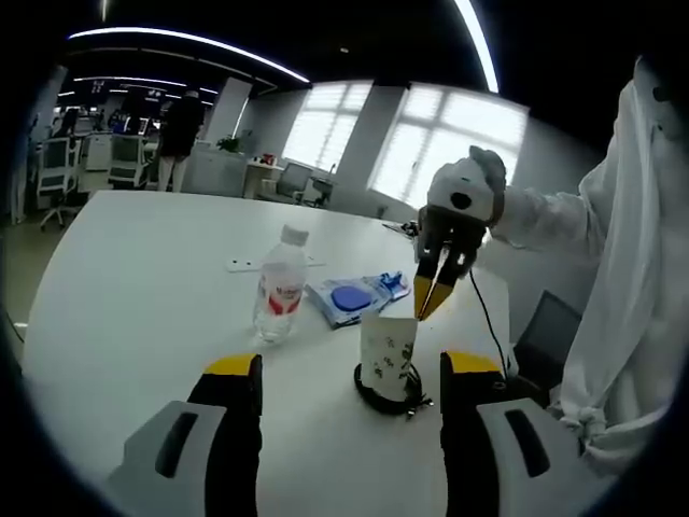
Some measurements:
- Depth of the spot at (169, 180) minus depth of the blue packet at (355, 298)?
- Roughly 1309 mm
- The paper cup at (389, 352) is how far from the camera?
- Roughly 224 mm
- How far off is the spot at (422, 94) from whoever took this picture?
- Roughly 2429 mm
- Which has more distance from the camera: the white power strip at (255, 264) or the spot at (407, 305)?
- The spot at (407, 305)
